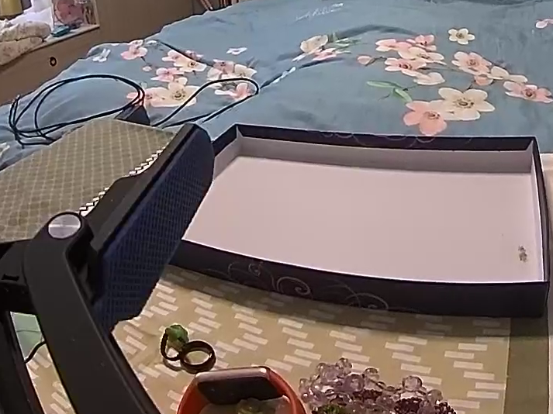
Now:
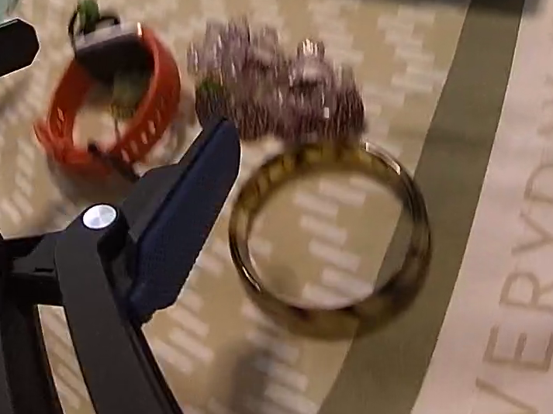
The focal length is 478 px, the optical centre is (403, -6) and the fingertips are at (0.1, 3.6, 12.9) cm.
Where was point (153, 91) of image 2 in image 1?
out of view
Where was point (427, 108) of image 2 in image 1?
[498, 408]
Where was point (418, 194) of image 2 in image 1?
out of view
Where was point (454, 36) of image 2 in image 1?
[504, 358]
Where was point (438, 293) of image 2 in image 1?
out of view
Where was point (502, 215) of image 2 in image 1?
out of view
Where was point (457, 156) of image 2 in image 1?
out of view
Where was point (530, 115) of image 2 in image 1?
out of view
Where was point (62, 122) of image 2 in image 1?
out of view
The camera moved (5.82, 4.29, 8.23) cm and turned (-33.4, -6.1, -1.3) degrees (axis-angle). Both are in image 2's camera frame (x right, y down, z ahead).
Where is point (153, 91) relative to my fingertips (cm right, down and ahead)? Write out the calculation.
Same point in image 1: out of view, so can't triangulate
Depth: about 15.3 cm
Right of the camera: about -9.1 cm
Down from the camera: about 3.5 cm
From the fingertips = (right, down, depth) - fingertips = (-9.1, 3.5, 15.3) - (0.1, 3.6, 12.9) = (-9.2, -0.1, 2.4) cm
Between the fingers? no
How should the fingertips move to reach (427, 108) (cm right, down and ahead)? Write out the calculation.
Same point in image 1: (498, 408)
Lens distortion: too large to triangulate
Depth: about 16.8 cm
Right of the camera = (x - centre x) * depth / focal length = (427 - 403) * 16.8 / 478 = 0.8 cm
Down from the camera = (y - centre y) * depth / focal length = (108 - (-6)) * 16.8 / 478 = 4.0 cm
From the fingertips = (right, down, depth) - fingertips = (0.8, 4.0, 16.8) - (0.1, 3.6, 12.9) = (0.7, 0.4, 3.9) cm
Between the fingers? no
